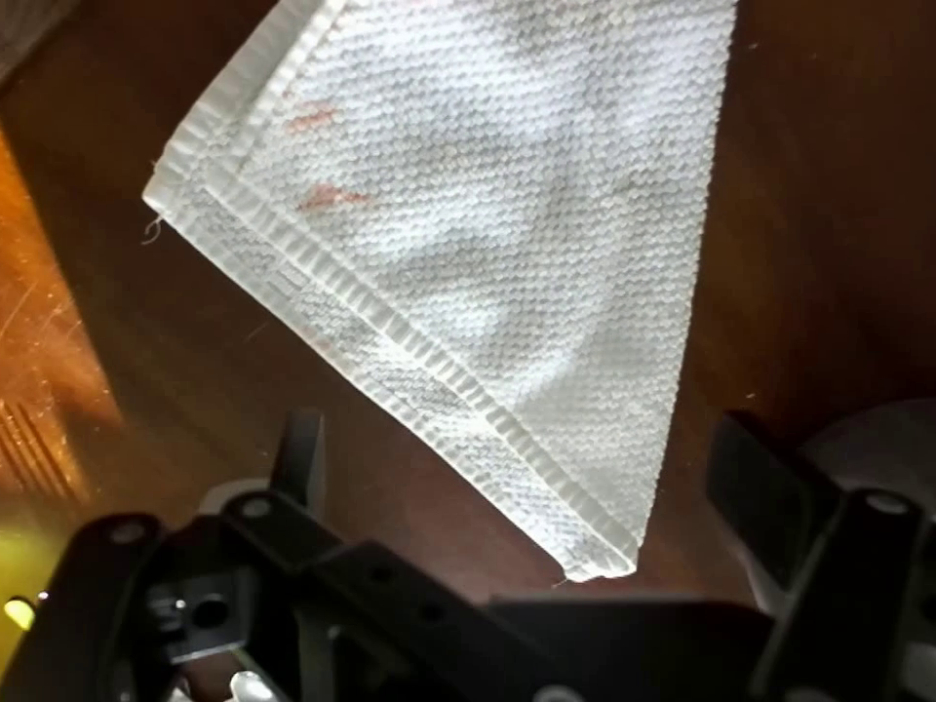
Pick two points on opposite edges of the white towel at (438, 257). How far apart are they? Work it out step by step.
Actual span ~ 20.5 cm
Opposite edges: (161, 217), (689, 295)
Apparent span = sqrt((689 - 161)**2 + (295 - 217)**2) = 534 px
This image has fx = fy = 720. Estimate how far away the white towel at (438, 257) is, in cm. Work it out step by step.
Depth = focal length * actual span / apparent span = 720 * 20.5 / 534 = 27.6 cm
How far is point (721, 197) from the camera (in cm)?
26.7
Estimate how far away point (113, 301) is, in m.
0.296
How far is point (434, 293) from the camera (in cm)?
28.5
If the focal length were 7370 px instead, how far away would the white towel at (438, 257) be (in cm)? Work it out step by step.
Depth = focal length * actual span / apparent span = 7370 * 20.5 / 534 = 282.9 cm
